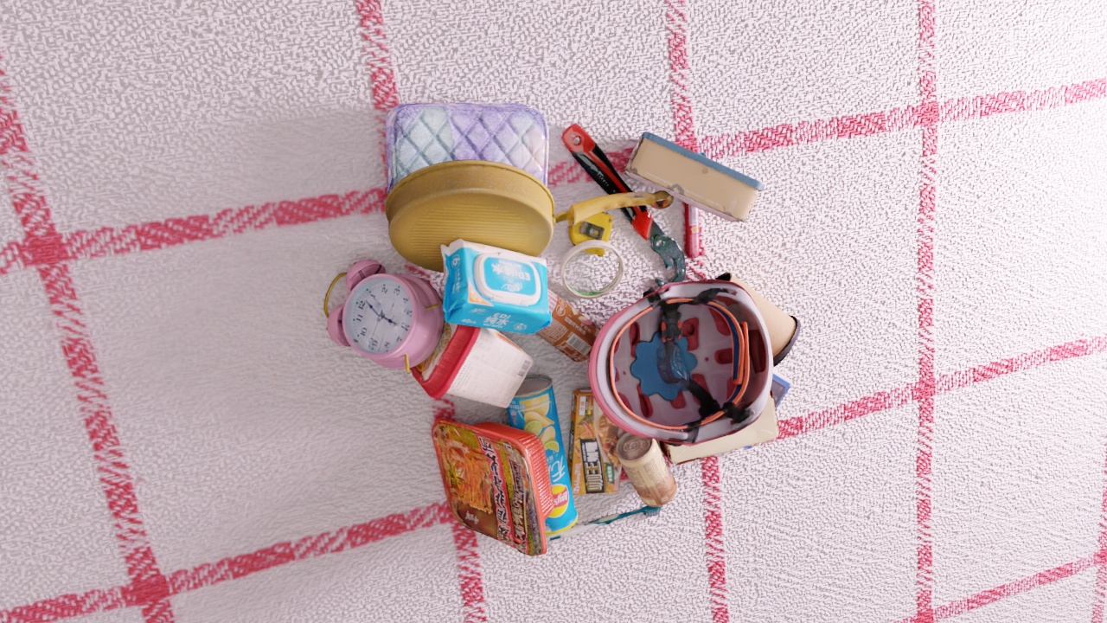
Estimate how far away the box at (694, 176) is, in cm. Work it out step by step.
Opposite edges: (633, 150), (751, 206)
Actual size parallel to the image plane ~ 16.9 cm
Size in the image = sqrt((751 - 633)**2 + (206 - 150)**2) = 131 px
Focal length ~ 790 px
Distance from the camera = focal length * actual size / size in the image = 790 * 16.9 / 131 = 101.9 cm
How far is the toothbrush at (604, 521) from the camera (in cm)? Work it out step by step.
Opposite edges: (551, 536), (661, 508)
Actual size parallel to the image plane ~ 16.8 cm
Size in the image = sqrt((661 - 551)**2 + (536 - 508)**2) = 114 px
Distance from the camera = focal length * actual size / size in the image = 790 * 16.8 / 114 = 116.4 cm
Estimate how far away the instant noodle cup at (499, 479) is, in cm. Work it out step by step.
Opposite edges: (503, 424), (503, 543)
Actual size parallel to the image plane ~ 15.5 cm
Size in the image = 543 - 424 = 119 px
Distance from the camera = focal length * actual size / size in the image = 790 * 15.5 / 119 = 102.9 cm
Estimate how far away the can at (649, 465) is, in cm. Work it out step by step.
Opposite edges: (627, 433), (663, 505)
Actual size parallel to the image plane ~ 11.4 cm
Size in the image = sqrt((663 - 627)**2 + (505 - 433)**2) = 80 px
Distance from the camera = focal length * actual size / size in the image = 790 * 11.4 / 80 = 112.6 cm
